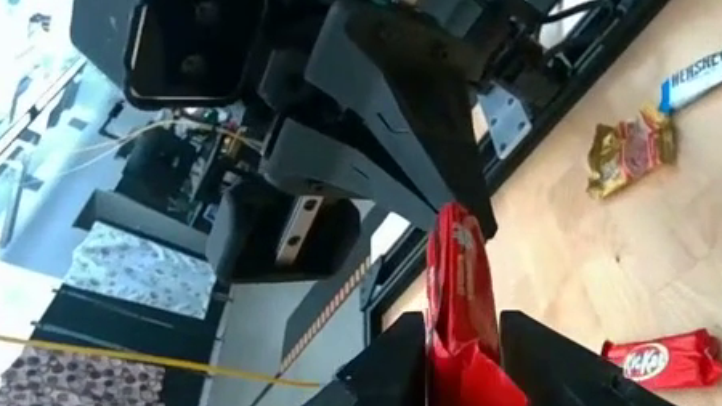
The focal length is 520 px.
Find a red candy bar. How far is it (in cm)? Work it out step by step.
Pixel: (669, 363)
Opposite edges: (660, 339), (667, 389)
Size in pixels = sqrt((667 - 660)^2 + (389 - 339)^2) = 50 px
True size ≈ 3.0 cm
Distance = focal length * true size / size in pixels = 520 * 3.0 / 50 = 31.2 cm
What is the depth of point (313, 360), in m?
3.291
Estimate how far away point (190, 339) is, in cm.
510.2
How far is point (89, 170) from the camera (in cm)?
446.7
